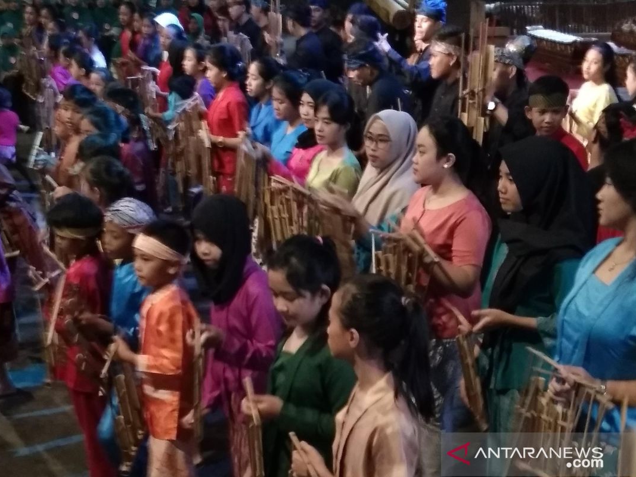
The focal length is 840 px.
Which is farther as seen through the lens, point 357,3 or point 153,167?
point 357,3

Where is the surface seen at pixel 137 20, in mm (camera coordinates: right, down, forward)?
(-1874, -2268, 8815)

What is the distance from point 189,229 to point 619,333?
4.28 ft

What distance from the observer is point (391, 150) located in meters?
3.05

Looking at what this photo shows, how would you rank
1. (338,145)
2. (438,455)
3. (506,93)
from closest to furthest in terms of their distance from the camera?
1. (438,455)
2. (338,145)
3. (506,93)

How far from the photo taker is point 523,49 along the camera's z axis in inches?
181

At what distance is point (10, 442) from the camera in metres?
3.57

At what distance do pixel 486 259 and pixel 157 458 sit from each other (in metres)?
1.15

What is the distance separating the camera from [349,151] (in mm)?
3494

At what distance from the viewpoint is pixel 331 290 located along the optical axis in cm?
216

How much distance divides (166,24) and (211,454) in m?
4.99

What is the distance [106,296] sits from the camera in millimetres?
2809

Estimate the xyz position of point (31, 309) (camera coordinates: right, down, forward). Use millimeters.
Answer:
(-1681, 418, 4975)

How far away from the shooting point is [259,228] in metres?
3.20

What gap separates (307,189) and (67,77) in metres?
4.75

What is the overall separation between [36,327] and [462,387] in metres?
2.98

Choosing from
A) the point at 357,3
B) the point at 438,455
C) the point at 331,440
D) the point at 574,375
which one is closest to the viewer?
the point at 574,375

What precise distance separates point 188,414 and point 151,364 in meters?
0.18

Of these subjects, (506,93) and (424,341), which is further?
(506,93)

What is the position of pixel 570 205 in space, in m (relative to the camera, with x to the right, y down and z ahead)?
(0.68, -0.09, 2.26)

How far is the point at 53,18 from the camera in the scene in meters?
9.37

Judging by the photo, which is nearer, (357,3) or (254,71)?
(254,71)

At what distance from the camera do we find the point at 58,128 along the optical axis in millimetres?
4580
